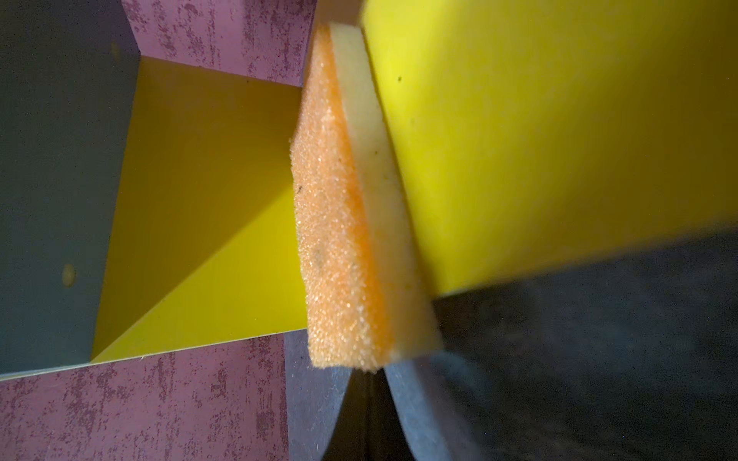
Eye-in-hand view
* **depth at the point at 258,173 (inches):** 8
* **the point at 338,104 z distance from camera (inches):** 4
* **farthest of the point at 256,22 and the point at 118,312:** point at 256,22
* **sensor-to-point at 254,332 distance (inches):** 6
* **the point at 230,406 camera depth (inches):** 18
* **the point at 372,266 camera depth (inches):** 3
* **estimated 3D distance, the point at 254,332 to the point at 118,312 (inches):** 3
